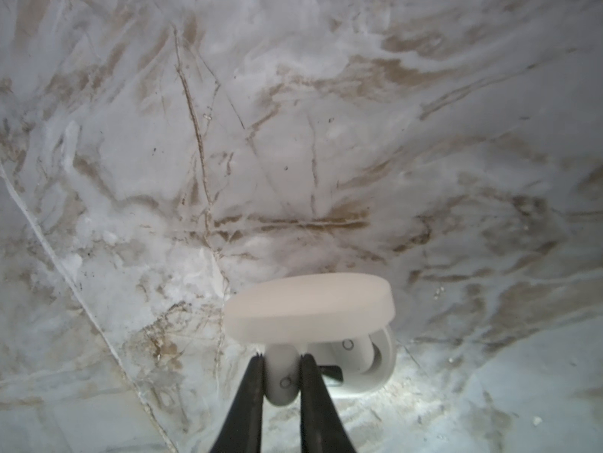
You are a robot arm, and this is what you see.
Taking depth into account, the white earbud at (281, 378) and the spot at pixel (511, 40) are 14 centimetres apart.
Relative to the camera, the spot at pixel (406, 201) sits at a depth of 11 centimetres.
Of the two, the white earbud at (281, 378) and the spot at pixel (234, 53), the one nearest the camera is the white earbud at (281, 378).
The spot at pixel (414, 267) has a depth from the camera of 12 centimetres.
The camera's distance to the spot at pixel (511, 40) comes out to 10 centimetres.
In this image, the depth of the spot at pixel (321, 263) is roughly 12 centimetres.
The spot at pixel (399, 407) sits 12 centimetres from the camera.
